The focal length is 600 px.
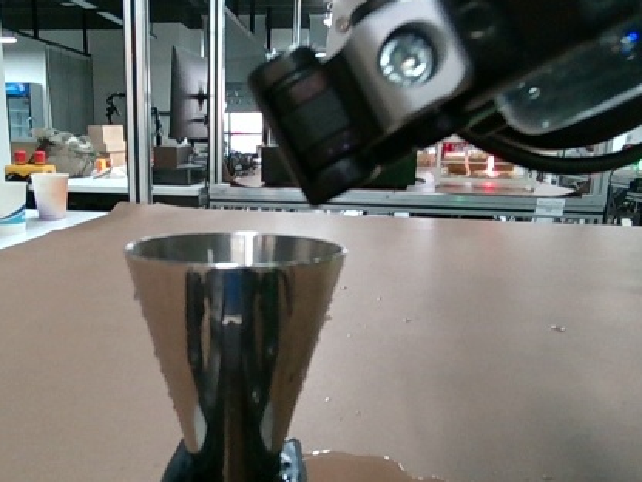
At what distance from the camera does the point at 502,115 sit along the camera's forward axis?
153 millimetres

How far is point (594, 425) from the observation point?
1.184ft

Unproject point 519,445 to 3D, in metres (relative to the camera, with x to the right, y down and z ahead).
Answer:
(0.109, 0.113, 0.332)

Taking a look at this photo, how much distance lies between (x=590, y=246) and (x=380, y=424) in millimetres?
735

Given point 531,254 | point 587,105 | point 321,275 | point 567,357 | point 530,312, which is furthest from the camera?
point 531,254

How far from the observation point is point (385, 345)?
0.483 m

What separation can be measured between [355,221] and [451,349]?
0.685m

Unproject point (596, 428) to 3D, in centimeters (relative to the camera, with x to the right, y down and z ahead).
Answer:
(16.1, 11.0, 35.6)

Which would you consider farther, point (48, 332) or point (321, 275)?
point (48, 332)

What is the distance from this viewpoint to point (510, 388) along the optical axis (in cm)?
40.9

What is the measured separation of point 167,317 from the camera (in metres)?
0.102

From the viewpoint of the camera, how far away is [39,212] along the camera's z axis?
3.660ft

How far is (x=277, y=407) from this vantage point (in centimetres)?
11.2

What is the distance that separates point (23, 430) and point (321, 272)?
286mm

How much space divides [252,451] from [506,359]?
0.385m

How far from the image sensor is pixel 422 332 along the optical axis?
1.698ft

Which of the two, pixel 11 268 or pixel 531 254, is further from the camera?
pixel 531 254

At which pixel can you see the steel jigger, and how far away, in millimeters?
(233, 354), 103 millimeters
